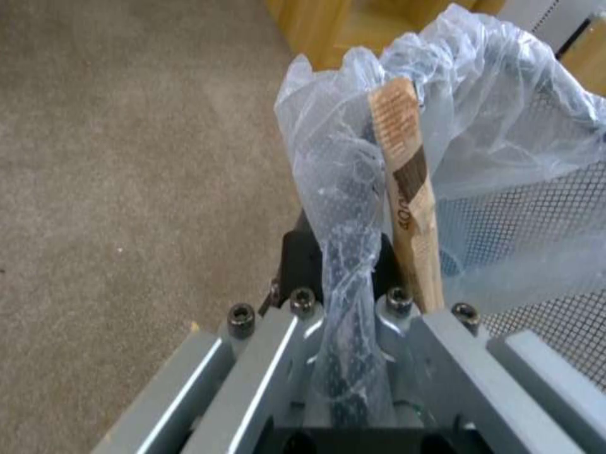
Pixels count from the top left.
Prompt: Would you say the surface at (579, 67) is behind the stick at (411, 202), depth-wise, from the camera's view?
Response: yes

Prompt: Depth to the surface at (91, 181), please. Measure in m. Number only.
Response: 0.448

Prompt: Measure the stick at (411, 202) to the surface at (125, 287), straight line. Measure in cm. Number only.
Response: 41.5

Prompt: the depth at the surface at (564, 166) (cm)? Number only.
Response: 16.6

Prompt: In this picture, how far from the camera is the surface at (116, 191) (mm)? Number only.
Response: 457

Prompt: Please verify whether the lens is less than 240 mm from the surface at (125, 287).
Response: no

